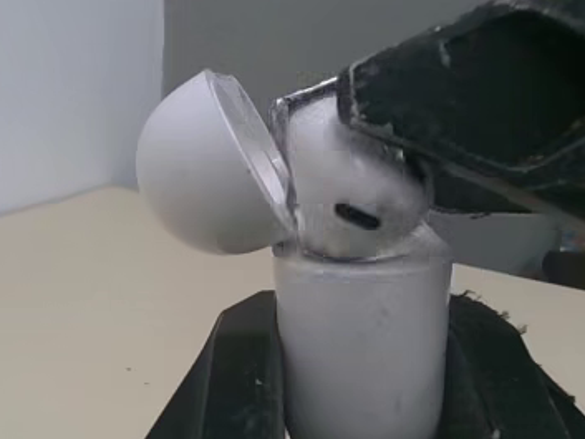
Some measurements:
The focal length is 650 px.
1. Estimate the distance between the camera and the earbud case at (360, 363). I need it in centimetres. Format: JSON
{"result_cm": 6.9}
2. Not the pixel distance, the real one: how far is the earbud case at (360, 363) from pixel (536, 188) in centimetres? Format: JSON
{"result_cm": 2.5}
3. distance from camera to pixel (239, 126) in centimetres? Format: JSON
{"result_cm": 7.1}
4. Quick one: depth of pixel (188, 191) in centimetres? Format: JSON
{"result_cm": 6.9}
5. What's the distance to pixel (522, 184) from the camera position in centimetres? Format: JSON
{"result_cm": 6.2}
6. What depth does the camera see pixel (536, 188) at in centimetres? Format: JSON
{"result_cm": 6.2}
